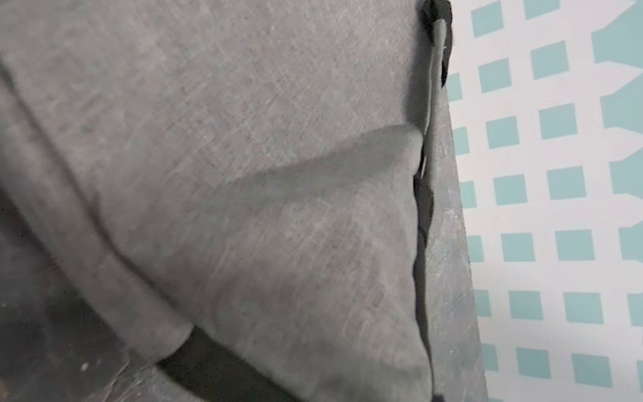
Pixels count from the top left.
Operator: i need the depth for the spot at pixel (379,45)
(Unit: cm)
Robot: 23.7 centimetres.
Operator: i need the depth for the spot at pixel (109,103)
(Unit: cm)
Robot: 8.7 centimetres.
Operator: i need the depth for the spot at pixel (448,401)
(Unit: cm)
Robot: 38.9 centimetres.
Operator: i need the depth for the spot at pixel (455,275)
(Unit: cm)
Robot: 45.1 centimetres.
